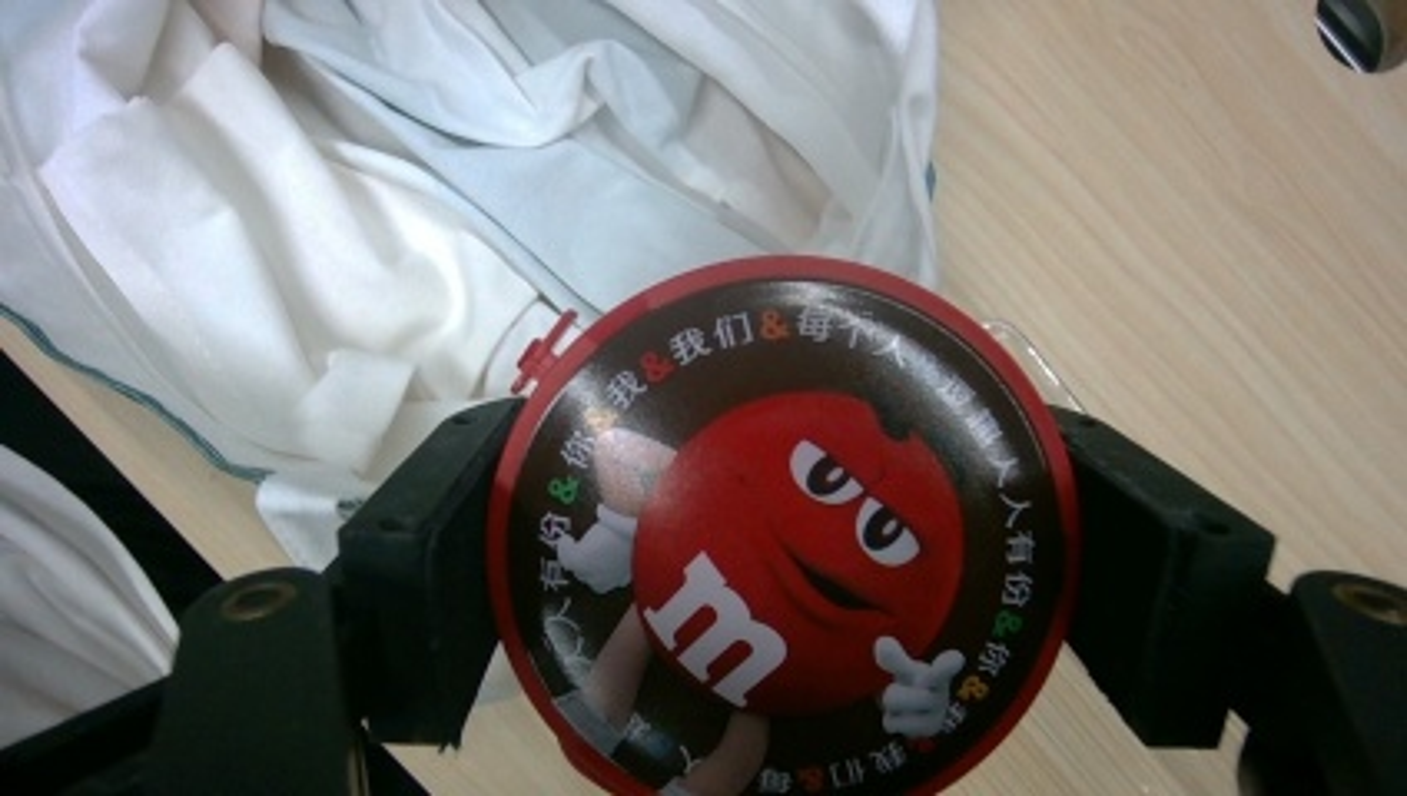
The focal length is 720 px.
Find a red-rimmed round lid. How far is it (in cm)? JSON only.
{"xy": [784, 532], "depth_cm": 6.8}
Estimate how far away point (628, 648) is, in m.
0.069
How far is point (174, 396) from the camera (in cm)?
21.5
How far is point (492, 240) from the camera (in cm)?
27.0
